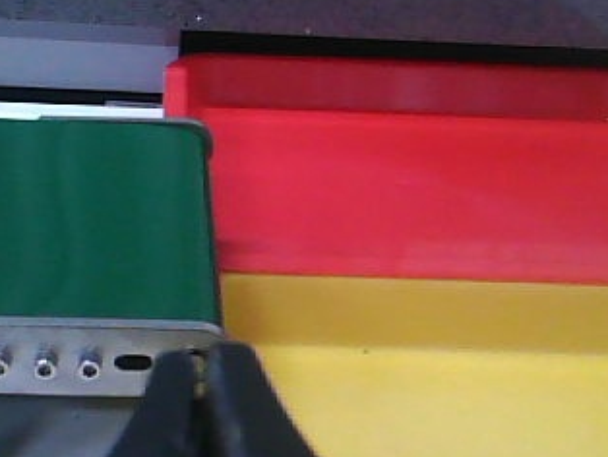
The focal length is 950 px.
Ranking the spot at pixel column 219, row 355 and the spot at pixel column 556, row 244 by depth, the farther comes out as the spot at pixel column 556, row 244.
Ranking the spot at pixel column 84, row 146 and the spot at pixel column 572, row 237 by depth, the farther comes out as the spot at pixel column 572, row 237.
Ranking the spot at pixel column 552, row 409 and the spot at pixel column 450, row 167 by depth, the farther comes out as the spot at pixel column 450, row 167.
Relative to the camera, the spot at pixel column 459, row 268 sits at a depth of 422 millimeters.
